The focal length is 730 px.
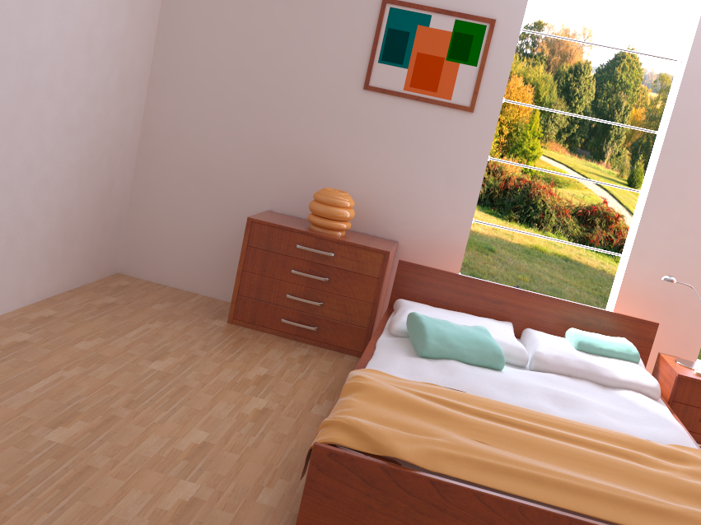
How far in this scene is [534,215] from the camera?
6205 millimetres

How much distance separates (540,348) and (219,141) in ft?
7.33

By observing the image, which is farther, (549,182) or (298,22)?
(549,182)

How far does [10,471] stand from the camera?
2.24 metres

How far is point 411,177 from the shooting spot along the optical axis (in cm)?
425

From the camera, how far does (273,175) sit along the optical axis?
14.4 feet

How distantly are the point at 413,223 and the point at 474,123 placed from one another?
67cm

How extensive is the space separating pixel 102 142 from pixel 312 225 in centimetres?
125

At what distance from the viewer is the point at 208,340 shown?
379cm

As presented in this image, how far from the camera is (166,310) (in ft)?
13.5

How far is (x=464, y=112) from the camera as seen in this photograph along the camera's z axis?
4137 mm

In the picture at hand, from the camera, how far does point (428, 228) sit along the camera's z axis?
4.28 meters

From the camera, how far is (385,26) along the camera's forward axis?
13.6ft

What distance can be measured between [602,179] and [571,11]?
139 cm

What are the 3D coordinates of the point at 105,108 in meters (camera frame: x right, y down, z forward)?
(-1.35, -0.85, 3.99)

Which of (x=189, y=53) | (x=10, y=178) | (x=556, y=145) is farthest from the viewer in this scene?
(x=556, y=145)

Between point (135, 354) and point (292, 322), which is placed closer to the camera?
point (135, 354)

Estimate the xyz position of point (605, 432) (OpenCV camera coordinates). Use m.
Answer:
(0.94, 0.63, 2.71)

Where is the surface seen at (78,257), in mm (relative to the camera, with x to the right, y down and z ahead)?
(-1532, -26, 4107)

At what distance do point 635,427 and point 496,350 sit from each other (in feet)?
2.17

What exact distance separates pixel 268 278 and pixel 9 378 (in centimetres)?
154

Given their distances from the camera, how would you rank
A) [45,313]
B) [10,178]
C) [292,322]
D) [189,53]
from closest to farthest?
1. [10,178]
2. [45,313]
3. [292,322]
4. [189,53]

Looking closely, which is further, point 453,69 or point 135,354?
point 453,69
